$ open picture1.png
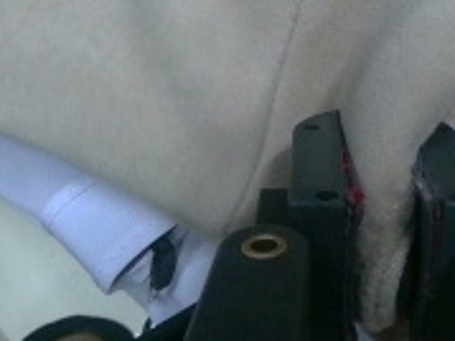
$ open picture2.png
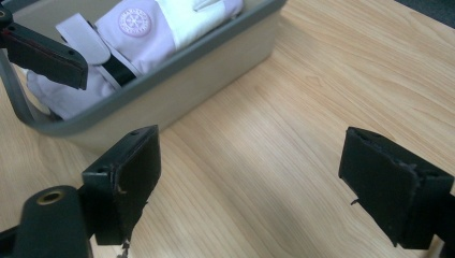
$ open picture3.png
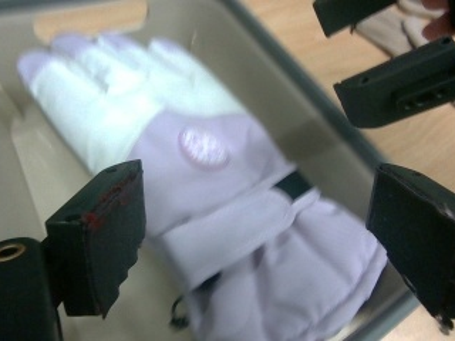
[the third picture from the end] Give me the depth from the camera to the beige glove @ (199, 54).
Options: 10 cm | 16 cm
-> 10 cm
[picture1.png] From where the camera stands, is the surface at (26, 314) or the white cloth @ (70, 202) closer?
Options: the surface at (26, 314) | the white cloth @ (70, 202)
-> the white cloth @ (70, 202)
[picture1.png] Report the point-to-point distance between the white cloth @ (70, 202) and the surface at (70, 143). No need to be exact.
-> 2 cm
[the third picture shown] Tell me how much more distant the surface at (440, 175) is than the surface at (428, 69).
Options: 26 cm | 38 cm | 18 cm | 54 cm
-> 18 cm
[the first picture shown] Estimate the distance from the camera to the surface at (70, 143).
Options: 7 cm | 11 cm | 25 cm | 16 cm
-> 11 cm
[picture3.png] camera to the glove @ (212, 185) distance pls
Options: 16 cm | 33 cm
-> 16 cm
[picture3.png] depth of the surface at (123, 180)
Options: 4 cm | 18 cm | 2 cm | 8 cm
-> 8 cm
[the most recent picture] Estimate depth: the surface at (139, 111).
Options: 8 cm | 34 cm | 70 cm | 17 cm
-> 17 cm
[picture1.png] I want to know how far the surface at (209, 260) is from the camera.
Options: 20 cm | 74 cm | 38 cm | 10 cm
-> 10 cm
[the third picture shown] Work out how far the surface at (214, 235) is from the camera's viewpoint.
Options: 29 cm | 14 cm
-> 14 cm
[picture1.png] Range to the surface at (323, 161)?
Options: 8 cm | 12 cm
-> 8 cm
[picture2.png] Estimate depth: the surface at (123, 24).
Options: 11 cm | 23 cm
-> 23 cm
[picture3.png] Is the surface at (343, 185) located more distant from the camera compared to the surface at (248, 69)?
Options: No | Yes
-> No
